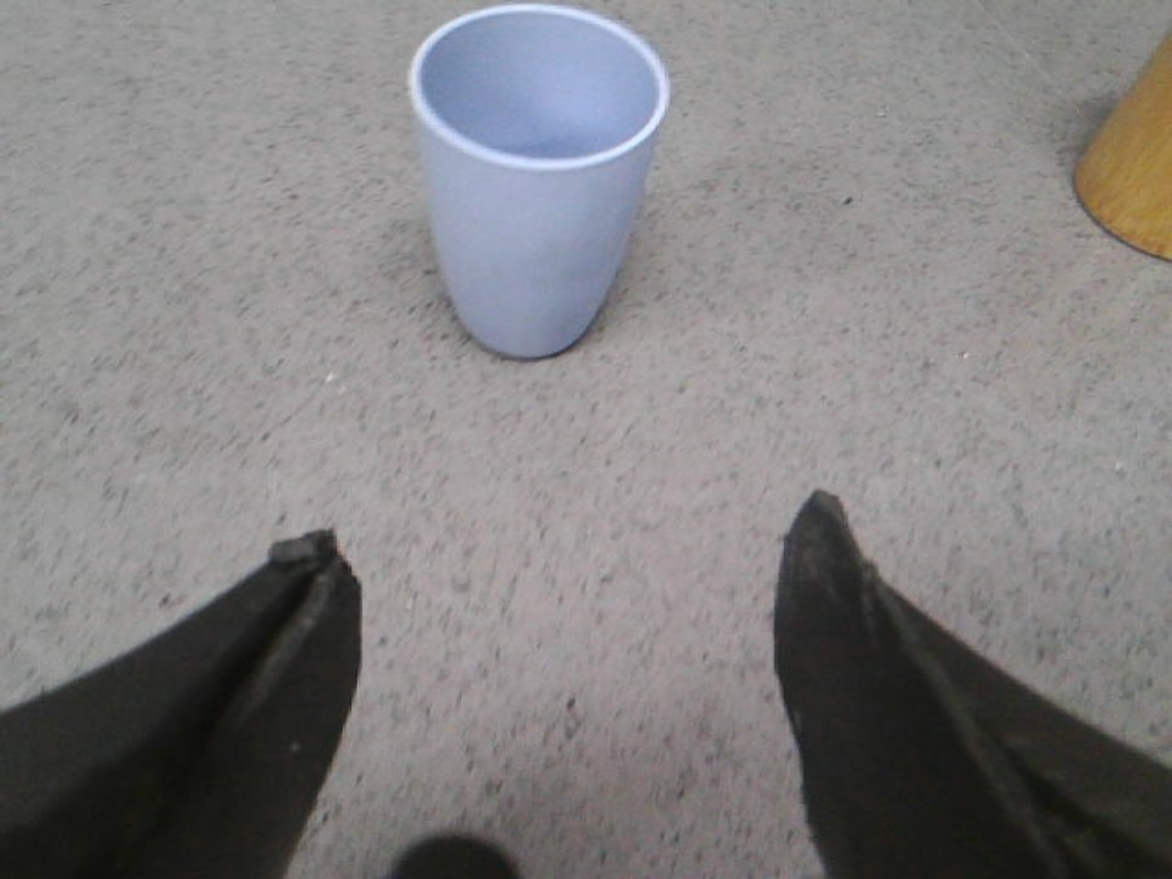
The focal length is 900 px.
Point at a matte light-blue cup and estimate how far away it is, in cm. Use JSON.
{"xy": [539, 101], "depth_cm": 31.7}
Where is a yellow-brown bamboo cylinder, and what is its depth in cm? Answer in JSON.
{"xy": [1125, 169], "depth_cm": 39.8}
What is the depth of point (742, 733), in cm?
27.2
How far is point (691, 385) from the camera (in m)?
0.345
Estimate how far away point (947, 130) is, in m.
0.449
